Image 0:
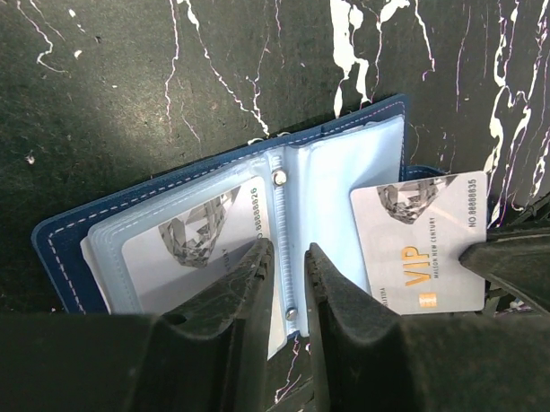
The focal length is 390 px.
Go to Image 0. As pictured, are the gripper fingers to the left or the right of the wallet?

right

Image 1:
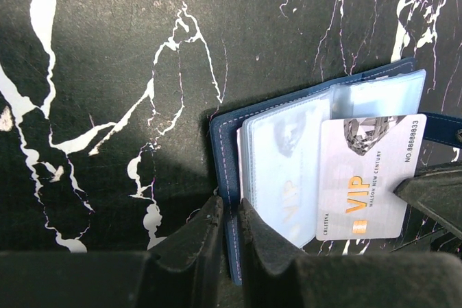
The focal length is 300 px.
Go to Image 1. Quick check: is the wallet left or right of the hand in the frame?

right

